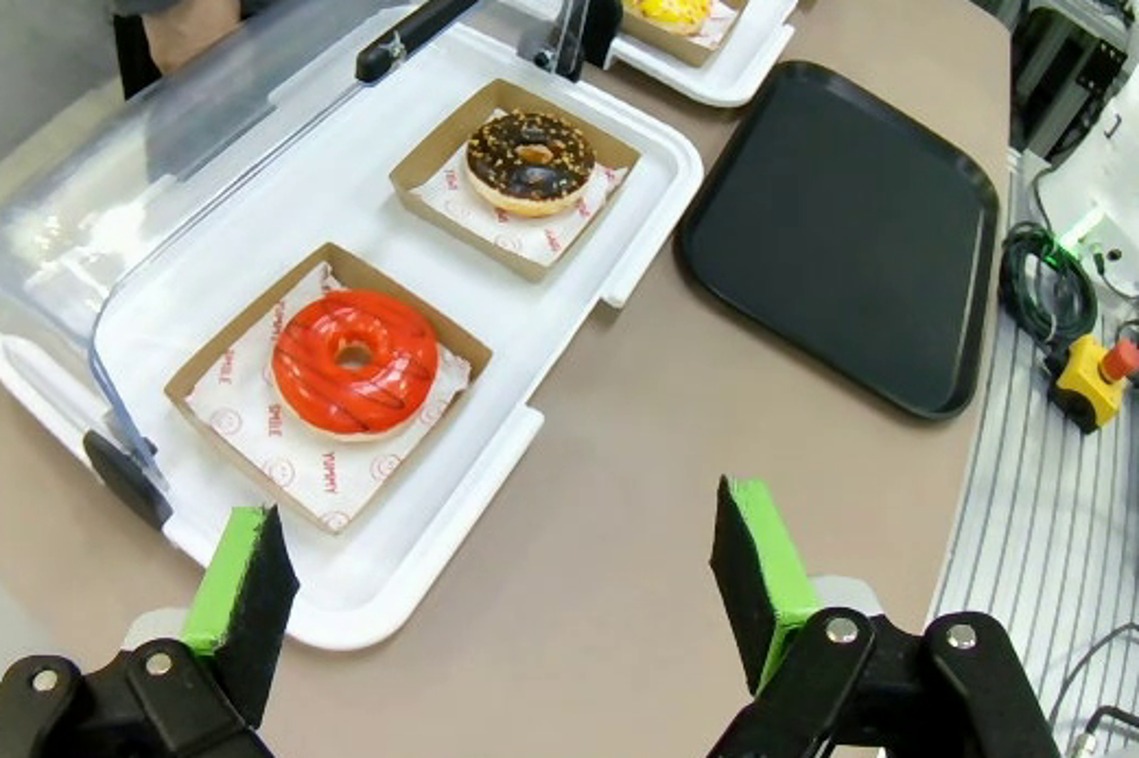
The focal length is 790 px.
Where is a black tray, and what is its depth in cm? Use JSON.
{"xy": [838, 223], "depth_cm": 60.7}
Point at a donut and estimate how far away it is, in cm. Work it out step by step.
Location: (357, 350)
Opposite edges: (289, 323), (422, 403)
Span in the image = √((422 − 289)² + (403 − 323)²) = 155 px
Physical span ≈ 8.8 cm
Distance from the camera = focal length × physical span / span in the image = 790 × 8.8 / 155 = 44.9 cm
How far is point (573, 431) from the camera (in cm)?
47.0
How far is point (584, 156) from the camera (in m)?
0.570
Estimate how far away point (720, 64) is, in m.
0.691
